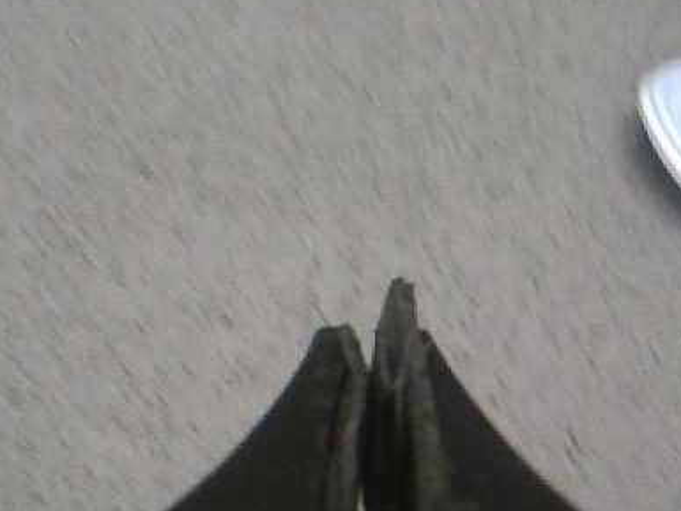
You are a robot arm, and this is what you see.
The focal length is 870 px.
> Give me the direct distance from pixel column 128, row 243 to pixel column 379, row 467. Report lengths in millimetres.
That's roughly 258 mm.
> I'm trying to tell which is farther from the camera, pixel column 154, row 174 or pixel column 379, row 467.
Pixel column 154, row 174 is the more distant one.
> Give the 3D distance separating pixel column 68, row 366 and pixel column 653, row 59. Report lengths in millimetres.
289 mm or so.
> How far into the scene is pixel column 653, row 59, counting from the camera? Report lengths in millimetres.
399 mm, roughly.
> Find the distance between pixel column 558, row 230 and the camera. Report lengths in millimetres.
The depth is 344 mm.
> Pixel column 68, row 366 — depth? Report lengths in millimetres.
The depth is 319 mm.
